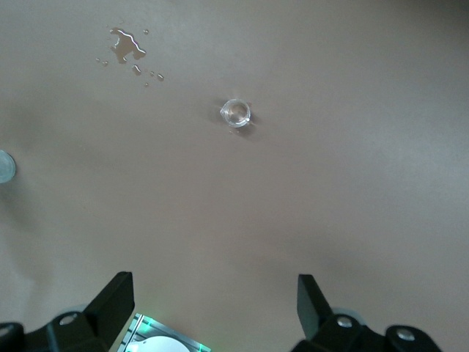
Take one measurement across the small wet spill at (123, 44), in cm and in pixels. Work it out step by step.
True span ≈ 4.7 cm
Edge pixels: (113, 50), (134, 39)
Span in the image = √((134 - 113)² + (50 - 39)²) = 24 px
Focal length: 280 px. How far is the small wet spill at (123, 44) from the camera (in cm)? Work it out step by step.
Depth = focal length × true span / span in the image = 280 × 4.7 / 24 = 54.8 cm
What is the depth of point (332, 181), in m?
0.562
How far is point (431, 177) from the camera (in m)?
0.546
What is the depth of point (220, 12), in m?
0.521
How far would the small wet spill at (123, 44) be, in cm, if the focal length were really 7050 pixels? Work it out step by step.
Depth = focal length × true span / span in the image = 7050 × 4.7 / 24 = 1380.6 cm
